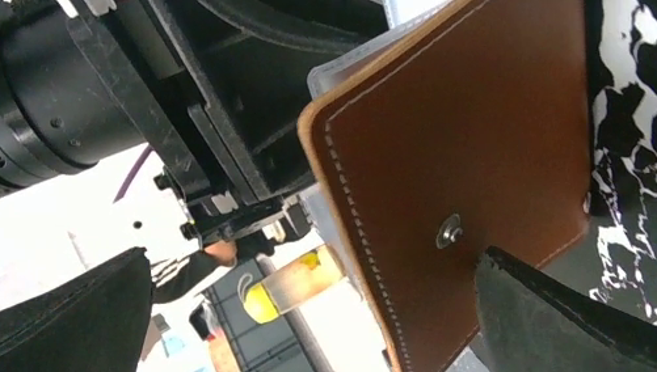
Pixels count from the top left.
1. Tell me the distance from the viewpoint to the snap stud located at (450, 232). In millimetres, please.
The depth is 135 mm.
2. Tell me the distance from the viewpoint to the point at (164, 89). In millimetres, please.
The depth is 171 mm.
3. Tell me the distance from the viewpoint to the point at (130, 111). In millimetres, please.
The depth is 169 mm.
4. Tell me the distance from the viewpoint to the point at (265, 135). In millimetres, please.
The depth is 191 mm.
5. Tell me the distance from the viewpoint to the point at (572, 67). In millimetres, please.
The depth is 144 mm.
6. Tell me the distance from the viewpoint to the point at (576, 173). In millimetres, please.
The depth is 167 mm.
